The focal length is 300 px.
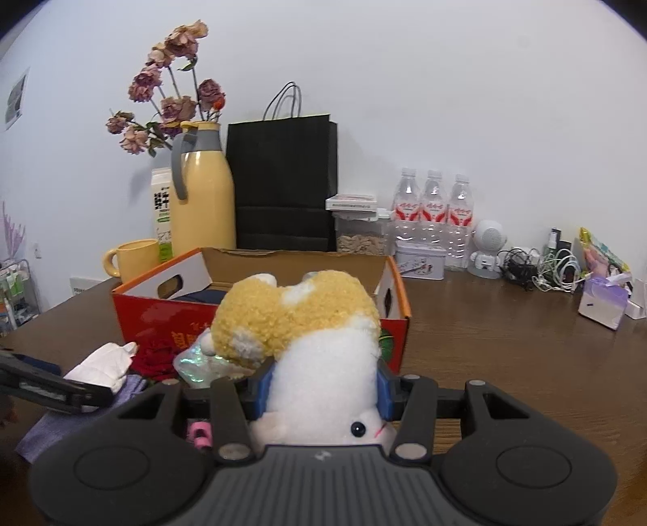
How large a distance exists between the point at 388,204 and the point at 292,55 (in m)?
0.47

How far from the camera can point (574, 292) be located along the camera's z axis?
0.53 meters

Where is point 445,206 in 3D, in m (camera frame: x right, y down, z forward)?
(0.271, -0.191, 0.616)

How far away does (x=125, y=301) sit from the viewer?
28.4cm

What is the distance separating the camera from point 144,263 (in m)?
0.50

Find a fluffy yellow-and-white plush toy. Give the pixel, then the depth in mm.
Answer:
(307, 328), 130 mm

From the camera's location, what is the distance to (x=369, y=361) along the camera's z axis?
118 mm

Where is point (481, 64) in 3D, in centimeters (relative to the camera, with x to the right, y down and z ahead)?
(38.4, -55.3, 50.0)

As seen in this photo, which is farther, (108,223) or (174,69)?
(108,223)

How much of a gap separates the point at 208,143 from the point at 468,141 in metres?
0.57

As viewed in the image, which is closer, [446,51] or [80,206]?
[446,51]

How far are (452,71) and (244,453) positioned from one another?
0.80m

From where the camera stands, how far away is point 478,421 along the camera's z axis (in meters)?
0.07

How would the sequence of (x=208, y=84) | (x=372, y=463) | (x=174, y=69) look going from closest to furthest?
(x=372, y=463), (x=208, y=84), (x=174, y=69)

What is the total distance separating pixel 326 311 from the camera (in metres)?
0.13

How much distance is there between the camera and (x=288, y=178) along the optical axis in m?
0.60

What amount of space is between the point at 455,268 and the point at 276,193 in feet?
1.44

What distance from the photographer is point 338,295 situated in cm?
13.8
